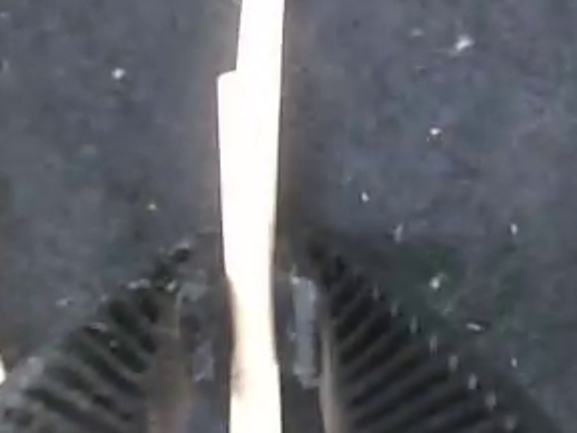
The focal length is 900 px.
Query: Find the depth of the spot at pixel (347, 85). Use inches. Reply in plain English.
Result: The camera sees the spot at pixel (347, 85) at a depth of 4.1 inches.
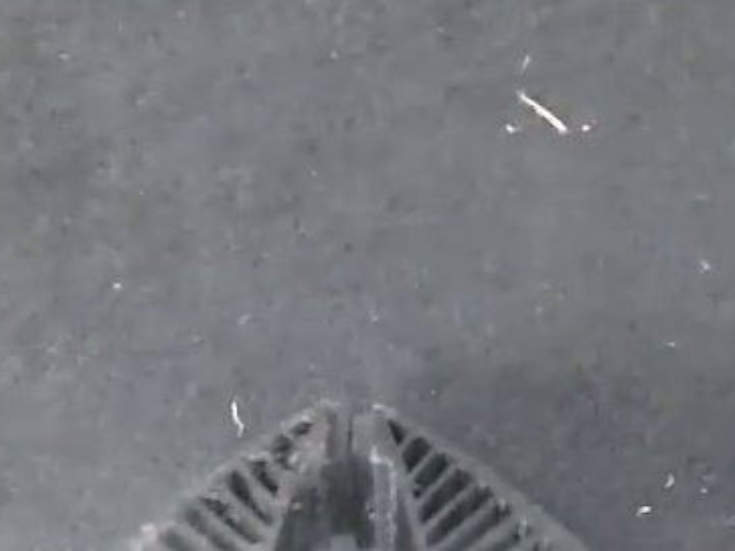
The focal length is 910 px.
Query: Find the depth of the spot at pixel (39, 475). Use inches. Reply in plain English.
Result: The camera sees the spot at pixel (39, 475) at a depth of 5.6 inches.
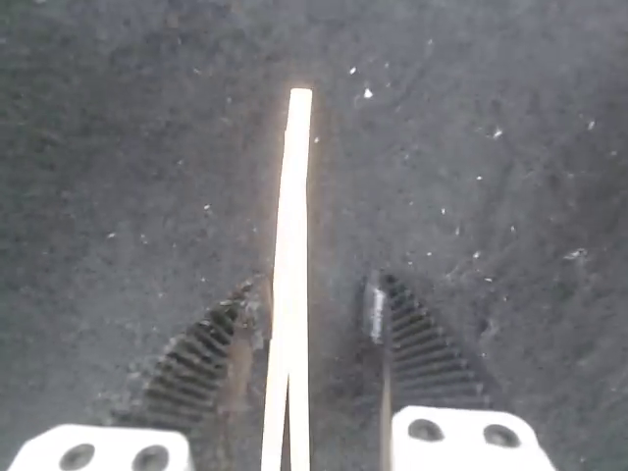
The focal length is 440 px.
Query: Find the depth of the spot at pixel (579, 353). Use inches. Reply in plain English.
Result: The camera sees the spot at pixel (579, 353) at a depth of 5.2 inches.
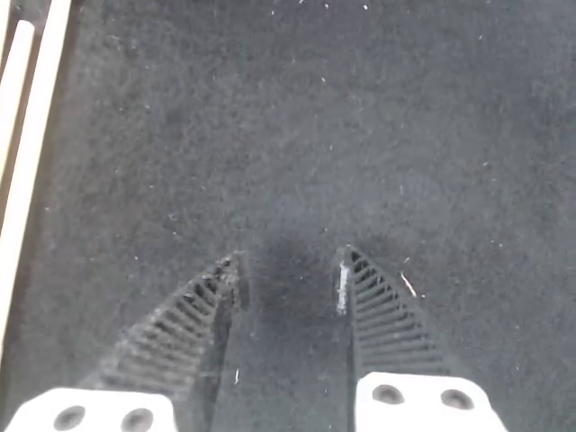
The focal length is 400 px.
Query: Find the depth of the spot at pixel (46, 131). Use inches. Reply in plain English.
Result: The camera sees the spot at pixel (46, 131) at a depth of 5.3 inches.
